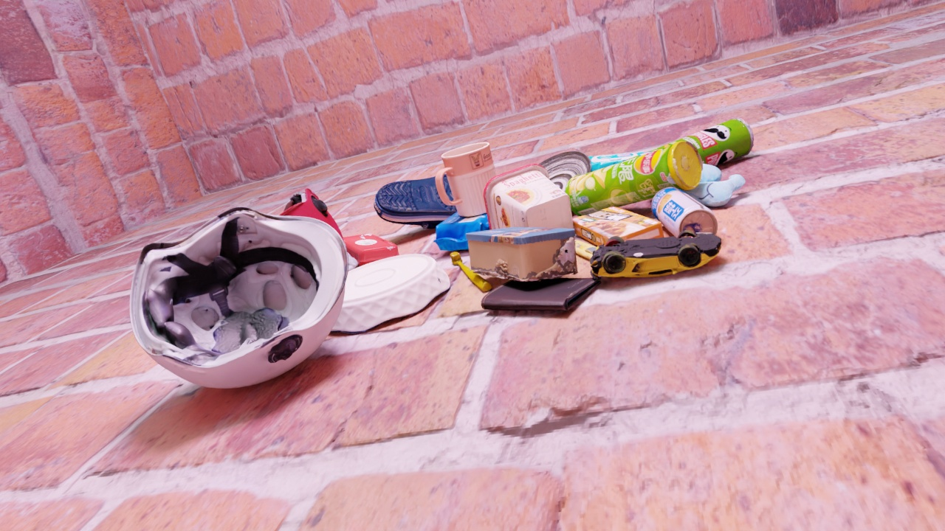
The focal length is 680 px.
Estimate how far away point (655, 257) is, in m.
0.790
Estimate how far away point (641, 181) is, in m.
1.013
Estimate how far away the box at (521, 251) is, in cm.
90.7
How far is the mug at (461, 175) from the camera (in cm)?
113.4
